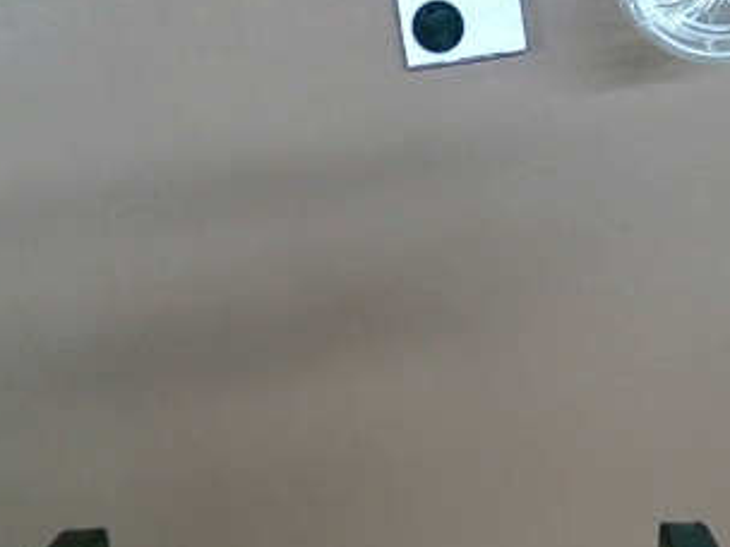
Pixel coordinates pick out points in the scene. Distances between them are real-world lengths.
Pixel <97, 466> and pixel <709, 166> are 46.6 cm apart.
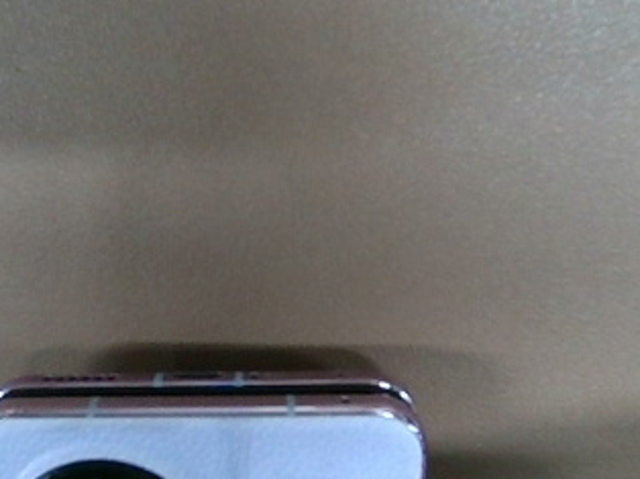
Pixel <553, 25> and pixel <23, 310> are 10.2 cm apart.
